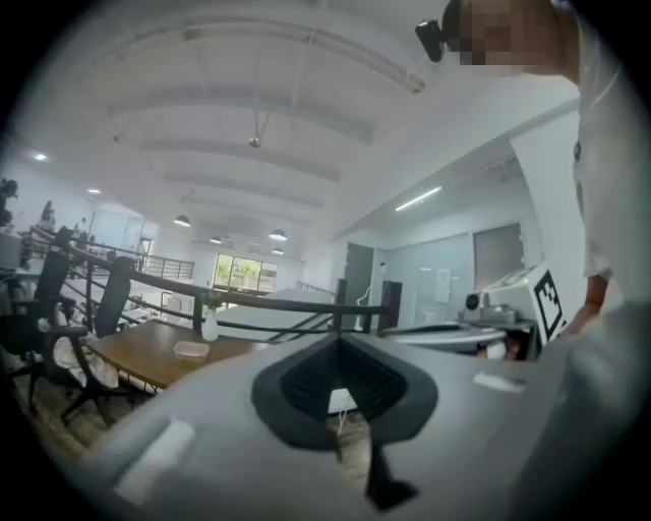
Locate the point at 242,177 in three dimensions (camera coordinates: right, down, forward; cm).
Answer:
(-260.1, -233.3, 376.3)

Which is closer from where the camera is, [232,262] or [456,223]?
[456,223]

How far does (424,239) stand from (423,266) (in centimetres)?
62.4

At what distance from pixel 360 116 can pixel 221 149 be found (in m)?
3.150

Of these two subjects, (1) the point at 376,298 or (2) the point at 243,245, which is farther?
(2) the point at 243,245

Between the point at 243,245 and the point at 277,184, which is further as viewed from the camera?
the point at 243,245

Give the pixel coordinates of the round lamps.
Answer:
[184,221]

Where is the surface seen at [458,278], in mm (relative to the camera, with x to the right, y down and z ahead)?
(2391, 386, 2435)

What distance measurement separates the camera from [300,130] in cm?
235.2

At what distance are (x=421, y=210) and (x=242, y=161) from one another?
15.138ft

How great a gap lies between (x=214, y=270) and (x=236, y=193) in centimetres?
361.8

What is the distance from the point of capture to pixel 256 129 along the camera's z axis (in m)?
1.669

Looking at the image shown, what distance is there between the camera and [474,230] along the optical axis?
2202 millimetres

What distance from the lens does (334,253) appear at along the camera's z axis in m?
4.090

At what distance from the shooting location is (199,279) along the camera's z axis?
542.0 cm

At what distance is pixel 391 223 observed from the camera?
436.4cm

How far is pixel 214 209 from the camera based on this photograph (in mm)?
4917

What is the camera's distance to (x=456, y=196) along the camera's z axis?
8.426ft
